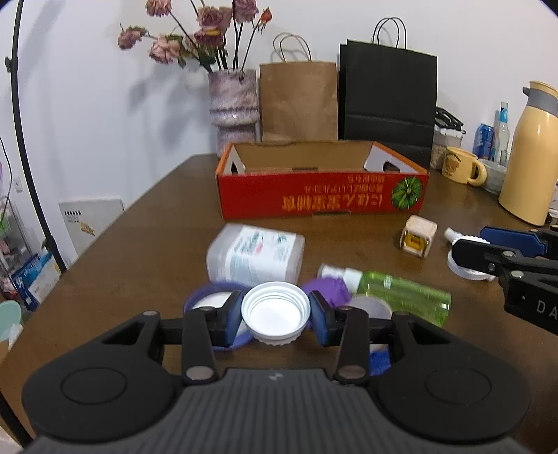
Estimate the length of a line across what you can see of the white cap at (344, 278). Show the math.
Physical size ≈ 4.1 cm
Edge pixels: (318, 269), (359, 283)
Apparent size = √((359 − 318)² + (283 − 269)²) = 43 px
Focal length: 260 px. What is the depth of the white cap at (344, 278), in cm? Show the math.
Depth = focal length × physical size ÷ apparent size = 260 × 4.1 ÷ 43 = 24.8 cm
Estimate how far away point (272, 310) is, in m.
0.14
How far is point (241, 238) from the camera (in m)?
0.25
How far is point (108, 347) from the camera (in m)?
0.06
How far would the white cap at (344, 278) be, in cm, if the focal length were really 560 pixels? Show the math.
Depth = focal length × physical size ÷ apparent size = 560 × 4.1 ÷ 43 = 53.4 cm
